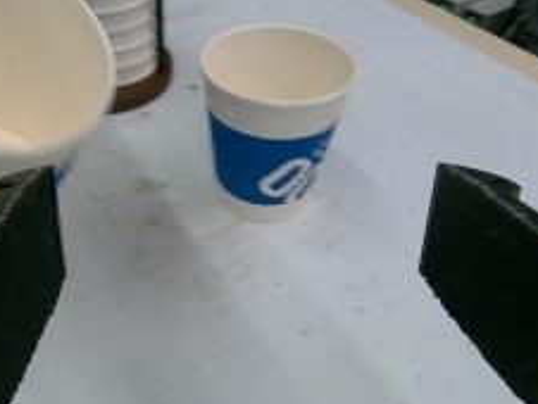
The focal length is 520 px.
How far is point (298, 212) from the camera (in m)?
0.318
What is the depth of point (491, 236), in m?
0.089
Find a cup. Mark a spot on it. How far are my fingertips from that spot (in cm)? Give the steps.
Where the fingertips would meet: pixel (243, 255), depth ≈ 11.2 cm
Cup: pixel (277, 67), depth ≈ 30.0 cm
Forward = object depth - fingertip depth = 30.0 - 11.2 = 18.8 cm
Right of the fingertips ≈ 3.5 cm
Down from the fingertips ≈ -9.8 cm
Straight-line distance = √(forward² + right² + down²) = √(18.8² + 3.5² + (-9.8)²) = 21.5 cm
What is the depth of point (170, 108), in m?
0.391
